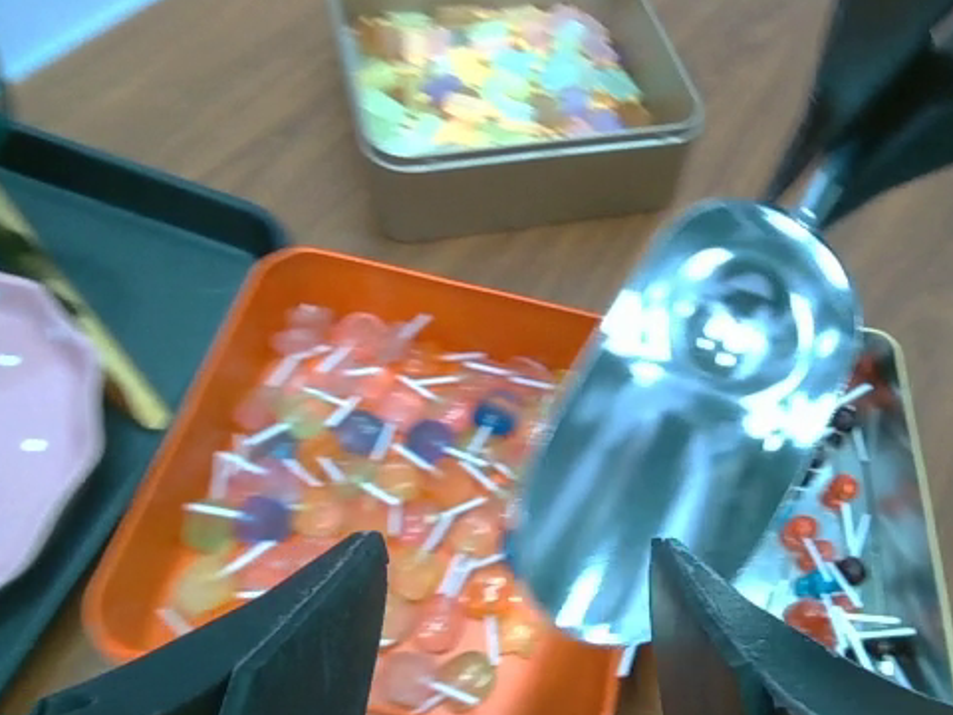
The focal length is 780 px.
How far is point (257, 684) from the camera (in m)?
0.082
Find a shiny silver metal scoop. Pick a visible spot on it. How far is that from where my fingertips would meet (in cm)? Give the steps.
Where the fingertips would meet: at (515, 553), depth: about 14.8 cm
Shiny silver metal scoop: at (697, 404), depth: about 19.3 cm
Ahead = object depth - fingertip depth = 19.3 - 14.8 = 4.5 cm
Right of the fingertips: about 4.3 cm
Down from the fingertips: about -3.0 cm
Total distance = sqrt(ahead^2 + right^2 + down^2) = sqrt(4.5^2 + 4.3^2 + (-3.0)^2) = 6.9 cm
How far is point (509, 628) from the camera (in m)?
0.327
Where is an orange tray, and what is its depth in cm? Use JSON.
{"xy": [548, 712], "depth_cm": 31.1}
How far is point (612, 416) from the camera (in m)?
0.191
